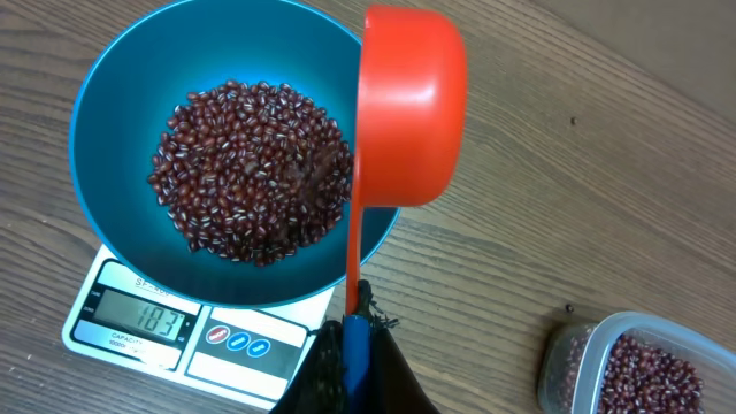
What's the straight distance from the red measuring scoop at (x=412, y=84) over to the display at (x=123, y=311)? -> 24.2 cm
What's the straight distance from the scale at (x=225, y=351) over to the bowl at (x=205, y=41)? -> 19.5 cm
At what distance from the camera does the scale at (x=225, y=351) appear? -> 24.9 cm
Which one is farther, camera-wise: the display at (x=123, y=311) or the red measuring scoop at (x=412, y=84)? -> the display
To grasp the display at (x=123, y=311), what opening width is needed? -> 2.0 cm
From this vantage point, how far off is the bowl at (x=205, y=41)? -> 21.5 cm
